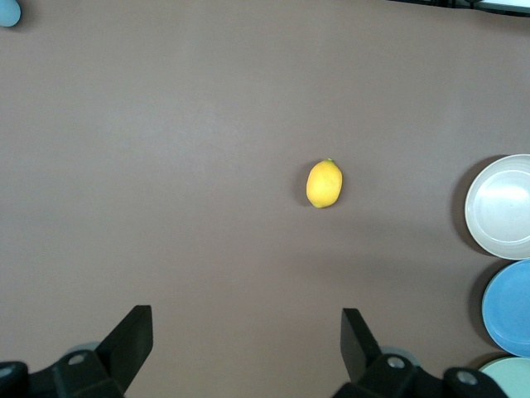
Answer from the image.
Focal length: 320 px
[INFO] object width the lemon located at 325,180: 6.0 cm
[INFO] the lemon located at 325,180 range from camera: 56.9 cm
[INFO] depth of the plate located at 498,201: 60.0 cm
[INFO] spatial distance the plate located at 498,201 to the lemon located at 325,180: 33.7 cm
